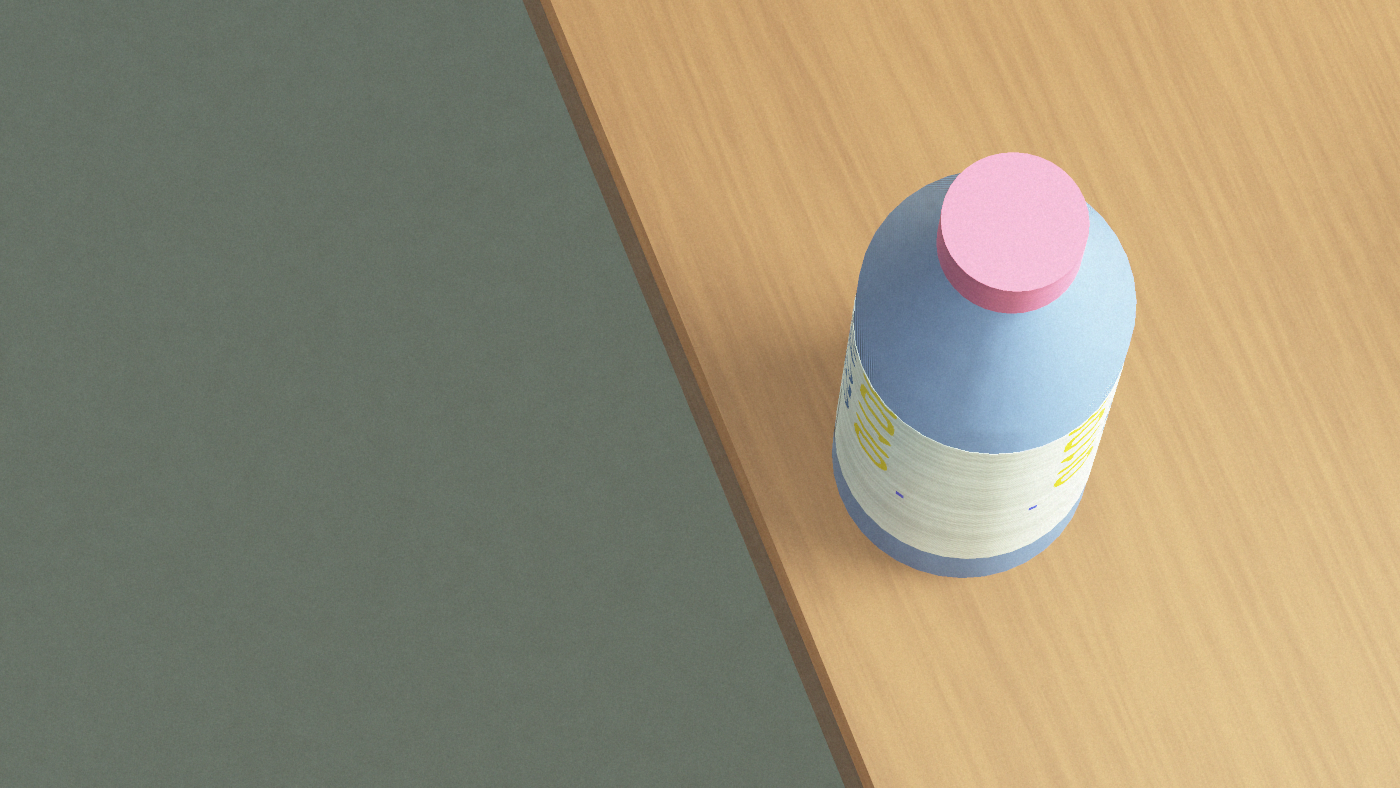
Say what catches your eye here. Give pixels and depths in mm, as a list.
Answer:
- bottle [981,367]: 1089 mm

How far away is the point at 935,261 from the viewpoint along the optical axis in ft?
3.556

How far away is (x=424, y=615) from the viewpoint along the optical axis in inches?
78.91

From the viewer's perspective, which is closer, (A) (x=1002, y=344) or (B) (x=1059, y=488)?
(A) (x=1002, y=344)

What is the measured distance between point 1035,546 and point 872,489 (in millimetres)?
46

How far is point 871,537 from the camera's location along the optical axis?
47.17 inches

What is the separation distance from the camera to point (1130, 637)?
1.195 metres

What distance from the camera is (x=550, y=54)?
1.258 metres

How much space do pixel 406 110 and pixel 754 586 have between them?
0.774ft

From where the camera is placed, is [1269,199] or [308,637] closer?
[1269,199]

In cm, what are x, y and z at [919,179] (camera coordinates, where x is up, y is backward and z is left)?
(5.0, -123.0, -5.1)

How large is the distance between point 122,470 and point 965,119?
2.753ft

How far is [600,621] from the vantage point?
2.005 metres

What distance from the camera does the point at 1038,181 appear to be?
3.509 feet

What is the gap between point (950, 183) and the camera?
1109 mm

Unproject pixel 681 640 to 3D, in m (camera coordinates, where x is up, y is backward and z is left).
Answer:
(-0.093, -2.004, 0.007)

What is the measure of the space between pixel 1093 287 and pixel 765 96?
0.166m
